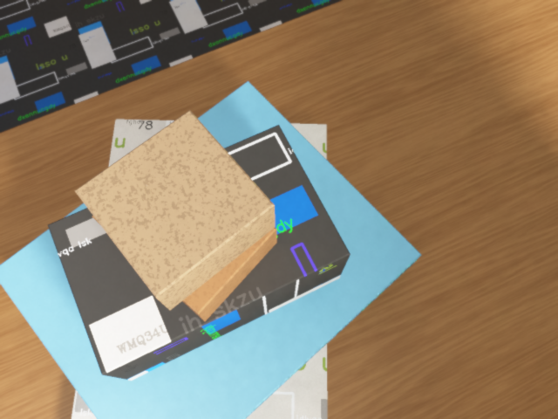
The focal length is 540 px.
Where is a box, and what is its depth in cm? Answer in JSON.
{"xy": [179, 209], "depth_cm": 23.3}
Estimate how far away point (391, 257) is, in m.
0.343
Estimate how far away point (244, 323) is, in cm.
32.4
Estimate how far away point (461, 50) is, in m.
0.446
